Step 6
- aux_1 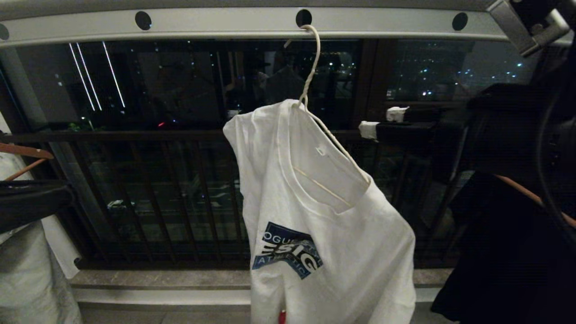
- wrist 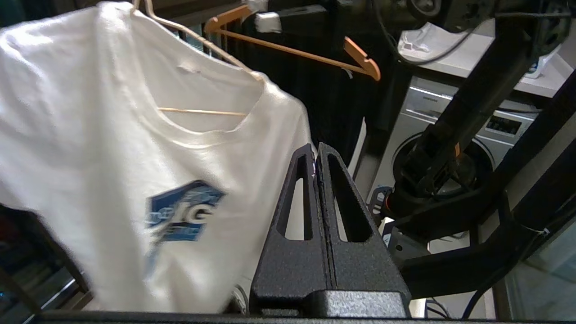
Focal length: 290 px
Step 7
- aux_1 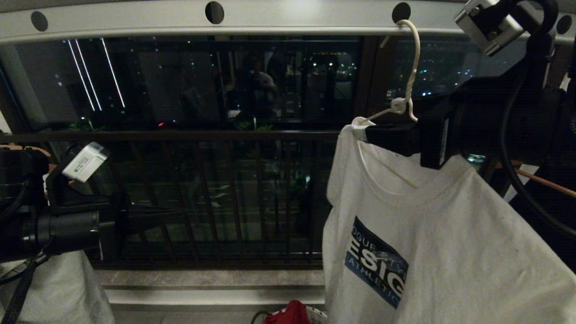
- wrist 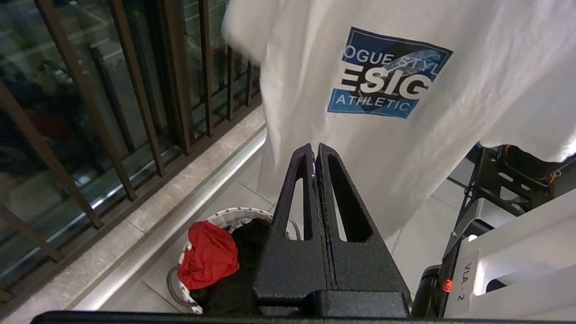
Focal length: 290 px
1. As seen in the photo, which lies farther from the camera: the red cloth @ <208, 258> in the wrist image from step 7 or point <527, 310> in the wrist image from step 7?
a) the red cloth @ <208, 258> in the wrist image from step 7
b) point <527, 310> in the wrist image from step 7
a
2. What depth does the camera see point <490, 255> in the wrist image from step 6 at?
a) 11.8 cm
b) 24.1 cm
b
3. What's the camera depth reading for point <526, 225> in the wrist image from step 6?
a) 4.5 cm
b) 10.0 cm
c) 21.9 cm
c
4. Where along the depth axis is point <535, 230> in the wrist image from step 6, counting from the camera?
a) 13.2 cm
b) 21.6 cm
b
